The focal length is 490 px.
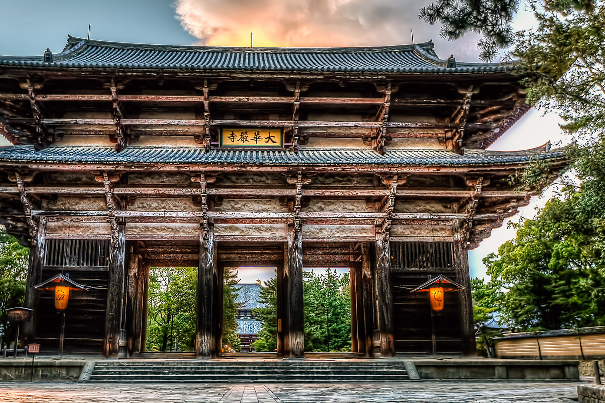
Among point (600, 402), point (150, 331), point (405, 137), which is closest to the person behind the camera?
point (600, 402)

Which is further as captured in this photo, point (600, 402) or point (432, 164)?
point (432, 164)

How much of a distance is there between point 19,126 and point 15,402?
10.9m

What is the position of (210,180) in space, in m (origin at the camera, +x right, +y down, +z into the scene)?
(-2.73, -0.64, 14.18)

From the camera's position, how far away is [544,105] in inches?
510

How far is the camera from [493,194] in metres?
15.2

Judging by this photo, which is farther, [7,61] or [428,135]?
[428,135]

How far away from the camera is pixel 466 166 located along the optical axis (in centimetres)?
1424

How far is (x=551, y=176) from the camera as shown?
13836 mm

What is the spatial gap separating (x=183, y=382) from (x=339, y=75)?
32.1 feet

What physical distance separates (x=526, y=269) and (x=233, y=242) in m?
14.0

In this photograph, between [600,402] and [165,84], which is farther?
[165,84]

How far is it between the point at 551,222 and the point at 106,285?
13.3 meters

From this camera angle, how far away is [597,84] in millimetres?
13041

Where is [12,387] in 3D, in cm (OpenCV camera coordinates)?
(-624, 399, 1015)

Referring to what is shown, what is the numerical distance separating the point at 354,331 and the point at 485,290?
13.1 m

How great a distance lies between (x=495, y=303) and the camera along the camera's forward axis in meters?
26.7

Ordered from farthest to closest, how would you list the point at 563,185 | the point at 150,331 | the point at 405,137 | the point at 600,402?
1. the point at 150,331
2. the point at 405,137
3. the point at 563,185
4. the point at 600,402

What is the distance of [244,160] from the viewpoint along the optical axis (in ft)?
46.2

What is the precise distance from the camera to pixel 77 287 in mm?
13684

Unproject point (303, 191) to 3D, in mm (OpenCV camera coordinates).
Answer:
(-8, -320, 14962)

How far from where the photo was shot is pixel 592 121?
1238 cm

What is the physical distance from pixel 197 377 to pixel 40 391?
12.5ft
